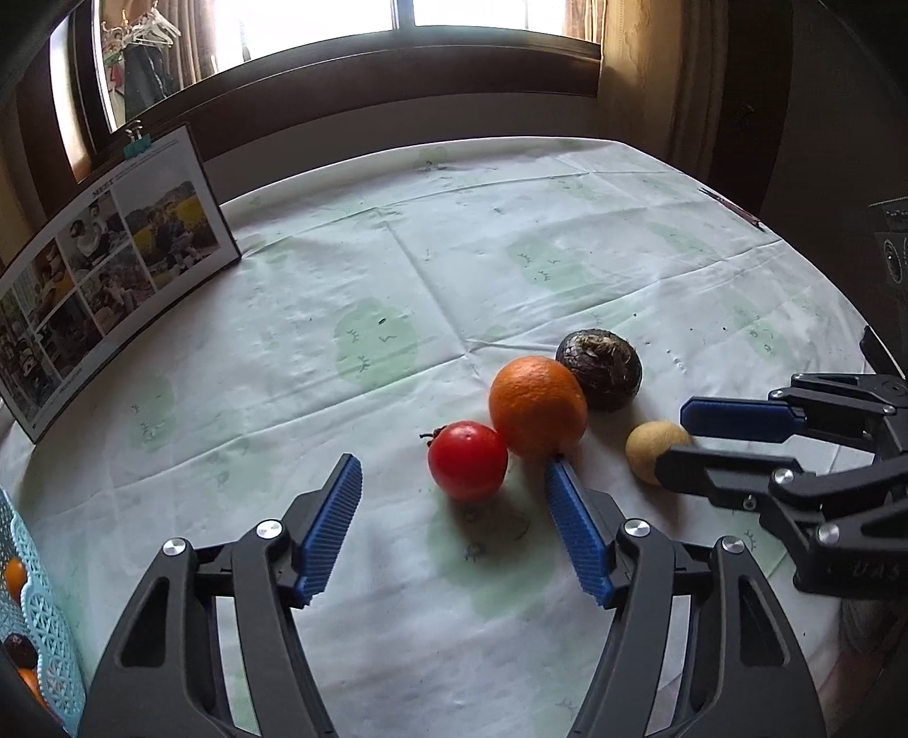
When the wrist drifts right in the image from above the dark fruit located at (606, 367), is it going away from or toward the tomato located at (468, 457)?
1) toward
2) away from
2) away from
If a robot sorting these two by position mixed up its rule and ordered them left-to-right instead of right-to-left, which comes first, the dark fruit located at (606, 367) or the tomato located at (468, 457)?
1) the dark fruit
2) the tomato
2) the tomato
